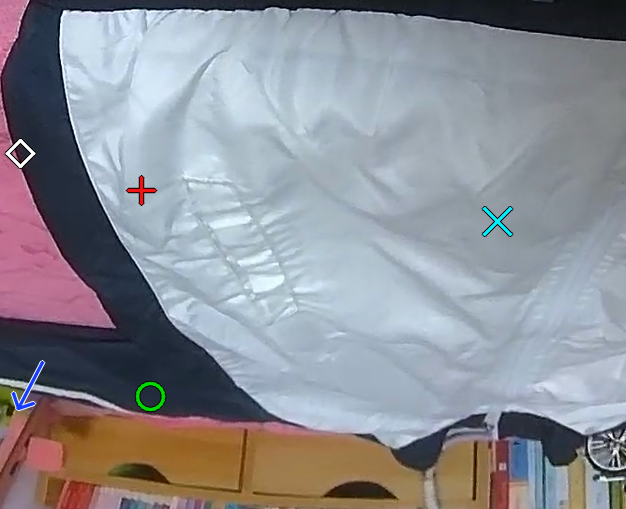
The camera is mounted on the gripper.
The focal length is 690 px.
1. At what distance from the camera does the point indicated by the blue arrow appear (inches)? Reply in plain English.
24.2 inches.
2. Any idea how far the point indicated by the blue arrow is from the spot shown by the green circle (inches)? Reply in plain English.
About 7.3 inches, straight-line.
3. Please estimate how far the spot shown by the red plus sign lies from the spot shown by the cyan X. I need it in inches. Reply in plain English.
4.6 inches or so.
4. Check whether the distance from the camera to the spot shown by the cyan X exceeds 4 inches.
Yes.
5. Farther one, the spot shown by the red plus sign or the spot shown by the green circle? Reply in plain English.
Probably the spot shown by the green circle.
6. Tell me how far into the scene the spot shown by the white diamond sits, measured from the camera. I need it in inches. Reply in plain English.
The depth is 8.6 inches.
